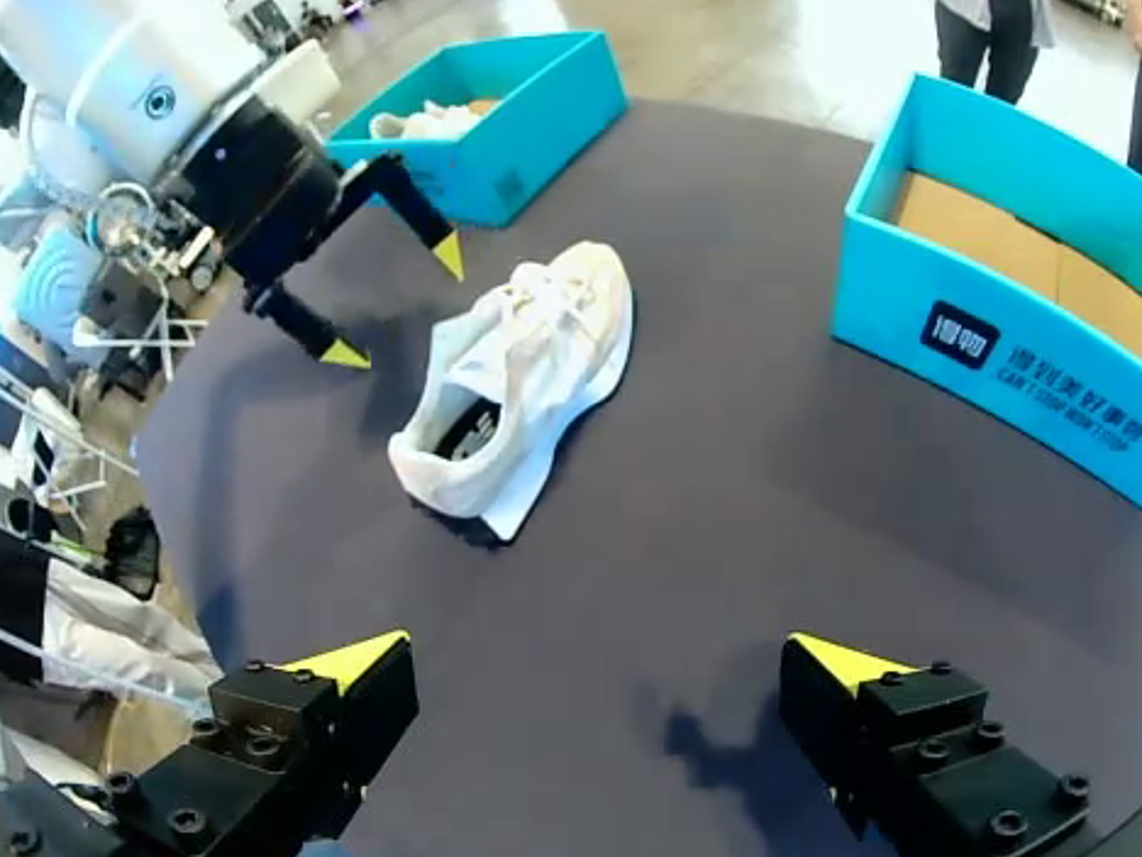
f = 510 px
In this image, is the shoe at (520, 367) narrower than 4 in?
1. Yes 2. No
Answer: 2
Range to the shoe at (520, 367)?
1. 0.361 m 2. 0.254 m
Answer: 1
